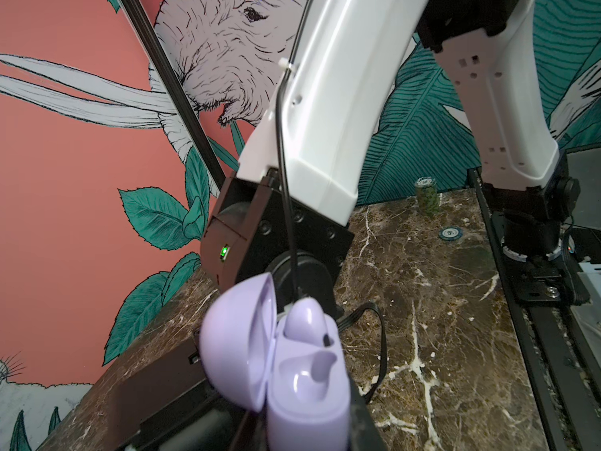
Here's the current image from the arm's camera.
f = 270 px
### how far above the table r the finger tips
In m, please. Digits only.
0.251

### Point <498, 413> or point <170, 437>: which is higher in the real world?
point <170, 437>

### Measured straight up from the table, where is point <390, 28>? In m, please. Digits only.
0.335

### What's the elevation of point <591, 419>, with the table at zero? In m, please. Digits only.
0.000

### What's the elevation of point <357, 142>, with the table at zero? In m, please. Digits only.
0.298

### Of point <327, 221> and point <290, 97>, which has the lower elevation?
point <327, 221>

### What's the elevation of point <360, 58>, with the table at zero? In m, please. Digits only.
0.329

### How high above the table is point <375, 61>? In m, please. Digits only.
0.325

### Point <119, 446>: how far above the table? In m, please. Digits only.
0.239

